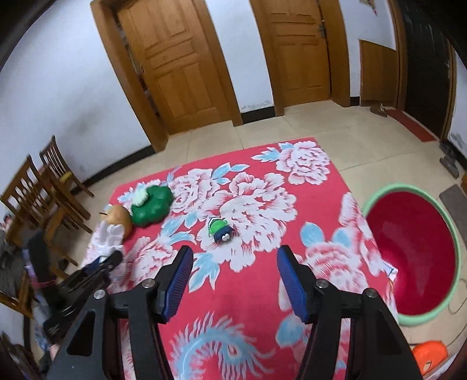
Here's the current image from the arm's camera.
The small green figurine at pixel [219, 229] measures 3.0cm across.
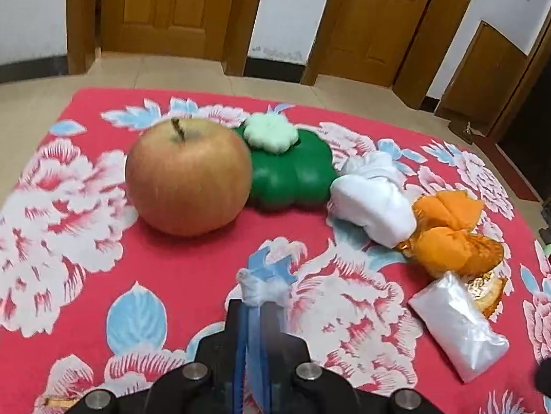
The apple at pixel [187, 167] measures 6.7cm across.
